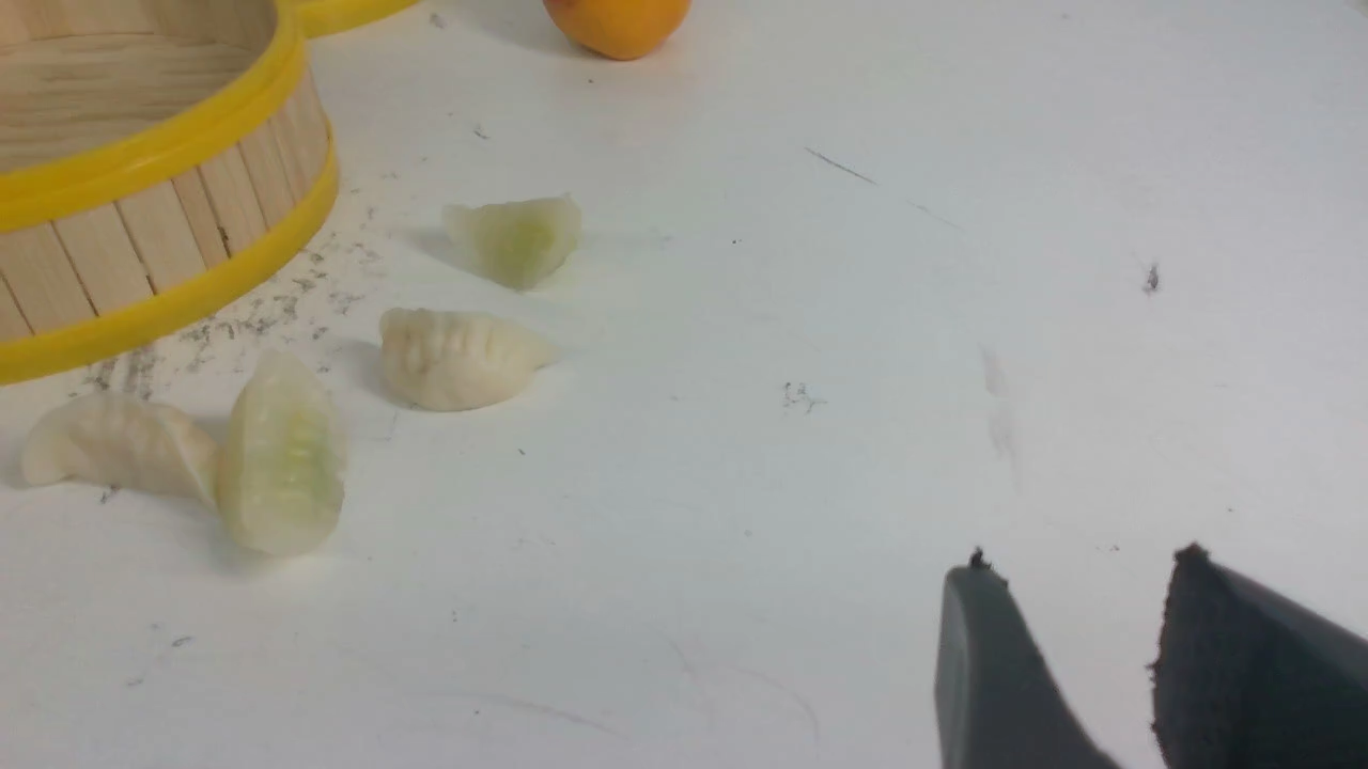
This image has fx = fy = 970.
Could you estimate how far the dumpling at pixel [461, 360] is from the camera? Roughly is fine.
30 cm
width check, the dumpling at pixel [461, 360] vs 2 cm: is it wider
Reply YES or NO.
YES
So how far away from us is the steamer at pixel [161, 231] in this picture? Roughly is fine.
32 cm
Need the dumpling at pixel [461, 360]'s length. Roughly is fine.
5 cm
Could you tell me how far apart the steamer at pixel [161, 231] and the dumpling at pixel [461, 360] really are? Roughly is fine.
11 cm
